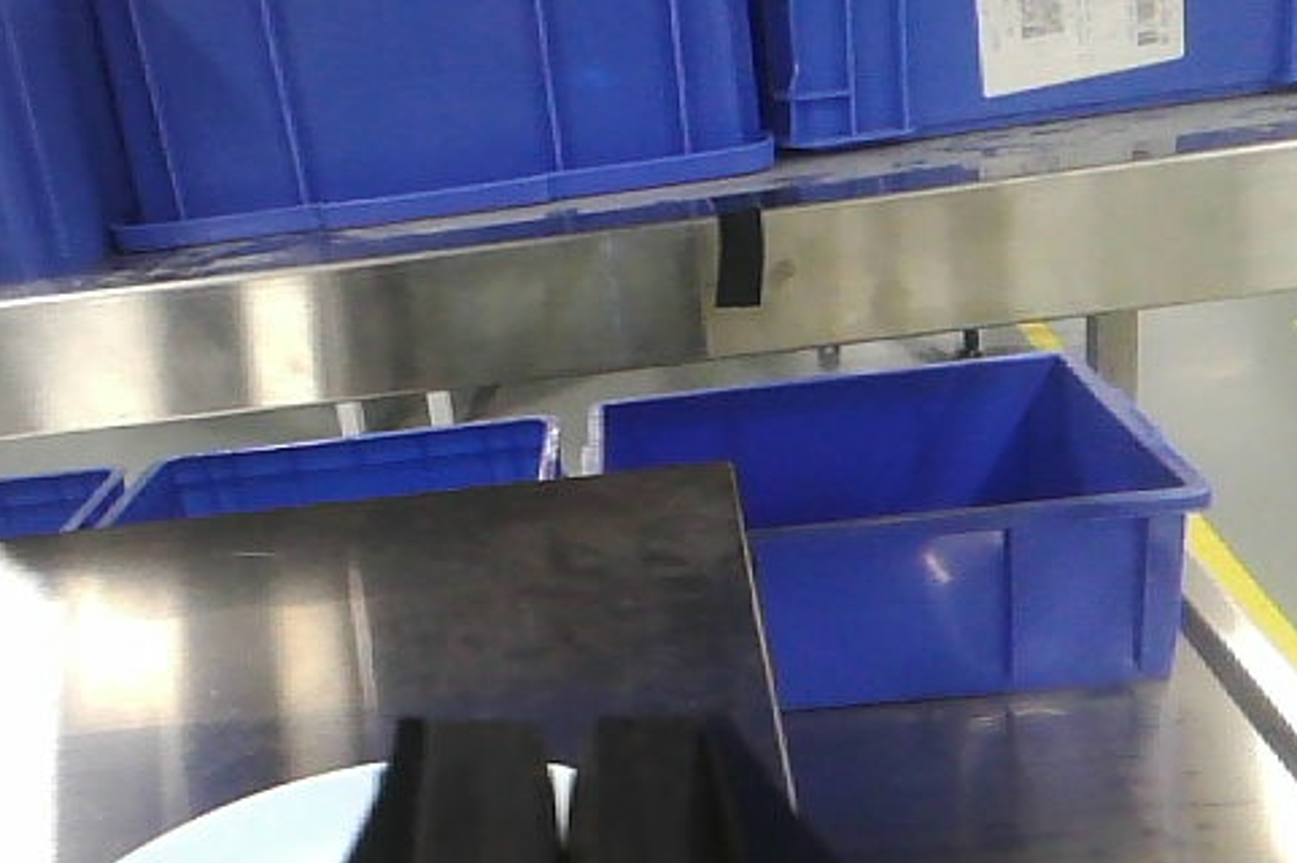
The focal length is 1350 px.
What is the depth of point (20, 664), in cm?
46.9
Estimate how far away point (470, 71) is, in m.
0.675
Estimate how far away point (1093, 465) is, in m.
1.145
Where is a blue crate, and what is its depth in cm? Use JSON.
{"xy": [966, 524], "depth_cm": 104.7}
